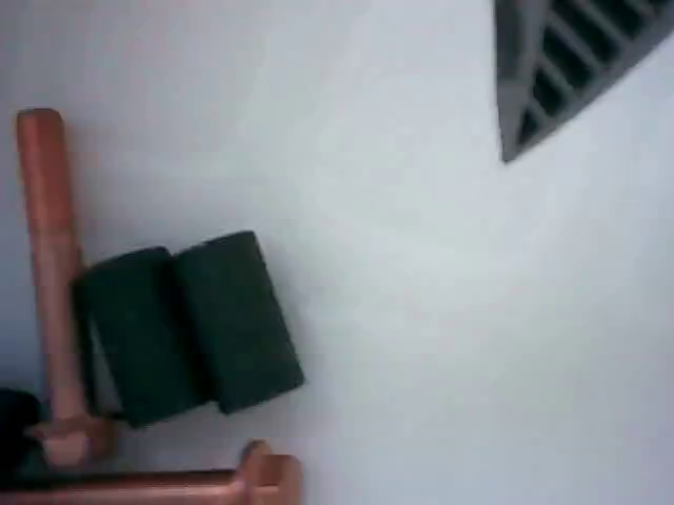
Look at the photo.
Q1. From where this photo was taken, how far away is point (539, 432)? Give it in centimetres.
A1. Its depth is about 21.8cm.

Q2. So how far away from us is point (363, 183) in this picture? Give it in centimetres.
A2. About 22.5cm.

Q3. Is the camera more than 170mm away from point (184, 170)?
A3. yes

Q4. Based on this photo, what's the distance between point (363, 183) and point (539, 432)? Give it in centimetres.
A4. Best guess: 14.0cm.

